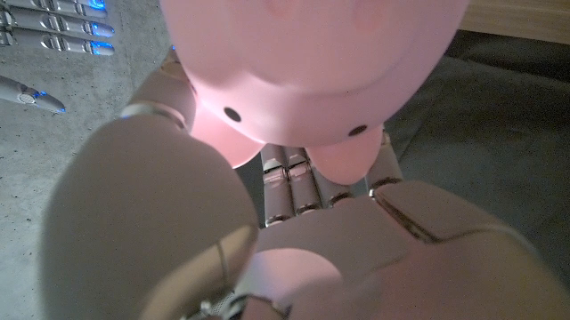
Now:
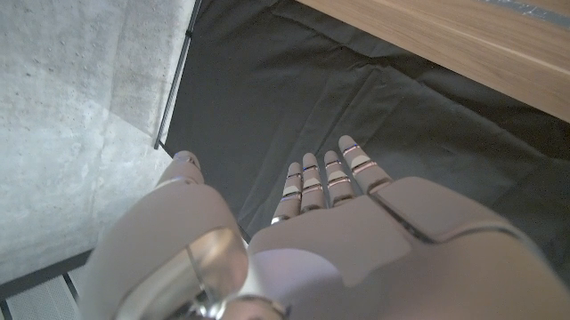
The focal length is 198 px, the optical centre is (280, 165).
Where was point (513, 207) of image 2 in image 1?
out of view
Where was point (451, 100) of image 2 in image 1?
[512, 71]
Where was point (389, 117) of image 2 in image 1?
[433, 108]
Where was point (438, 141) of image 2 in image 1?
[503, 123]
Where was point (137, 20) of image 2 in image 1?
[143, 78]
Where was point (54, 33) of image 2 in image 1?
[81, 123]
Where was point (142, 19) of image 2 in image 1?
[147, 75]
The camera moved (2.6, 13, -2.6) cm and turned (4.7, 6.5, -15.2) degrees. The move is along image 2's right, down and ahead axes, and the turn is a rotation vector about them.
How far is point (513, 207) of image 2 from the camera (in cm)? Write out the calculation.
Match in image 1: out of view, so can't triangulate
Depth: about 45.0 cm
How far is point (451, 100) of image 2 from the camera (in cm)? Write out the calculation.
Match in image 1: (512, 71)
Lens distortion: small, but non-square pixels can throw off triangulation
Depth: about 48.6 cm
